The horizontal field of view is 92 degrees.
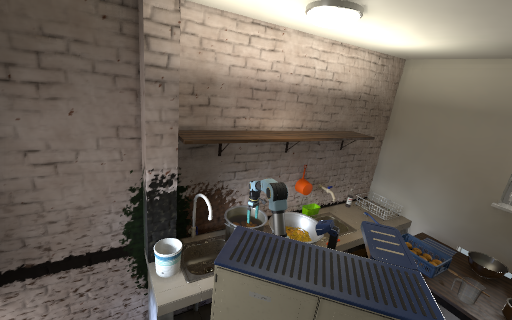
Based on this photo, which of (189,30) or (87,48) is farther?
(189,30)

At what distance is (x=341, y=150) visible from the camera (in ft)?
8.728

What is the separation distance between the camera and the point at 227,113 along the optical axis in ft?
6.106

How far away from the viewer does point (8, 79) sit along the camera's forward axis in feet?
4.025

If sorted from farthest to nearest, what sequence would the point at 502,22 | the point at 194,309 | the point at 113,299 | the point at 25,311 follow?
1. the point at 194,309
2. the point at 113,299
3. the point at 25,311
4. the point at 502,22

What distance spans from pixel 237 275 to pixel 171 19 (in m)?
1.289

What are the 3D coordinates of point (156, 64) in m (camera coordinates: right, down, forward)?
(-0.540, -0.518, 1.345)

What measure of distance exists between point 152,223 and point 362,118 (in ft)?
7.434

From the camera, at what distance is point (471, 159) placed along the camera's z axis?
226.9 centimetres

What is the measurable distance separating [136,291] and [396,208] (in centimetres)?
278.9

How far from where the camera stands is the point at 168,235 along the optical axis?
1708 mm

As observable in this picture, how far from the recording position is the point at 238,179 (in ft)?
6.941

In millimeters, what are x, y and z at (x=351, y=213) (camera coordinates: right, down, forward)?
(1059, 593, 2751)

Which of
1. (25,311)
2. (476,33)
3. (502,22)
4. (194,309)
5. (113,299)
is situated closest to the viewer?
(502,22)

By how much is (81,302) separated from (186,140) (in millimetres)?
1437

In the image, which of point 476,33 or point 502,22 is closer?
point 502,22

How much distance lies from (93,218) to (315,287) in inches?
58.95

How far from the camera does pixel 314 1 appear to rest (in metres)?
1.243

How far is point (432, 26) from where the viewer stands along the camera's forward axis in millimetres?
1417

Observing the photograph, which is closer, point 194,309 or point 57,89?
point 57,89

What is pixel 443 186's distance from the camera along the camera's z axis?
2.473 meters

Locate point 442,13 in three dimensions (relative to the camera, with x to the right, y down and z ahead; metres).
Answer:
(0.898, -0.705, 1.194)

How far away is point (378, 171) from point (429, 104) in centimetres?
92.1
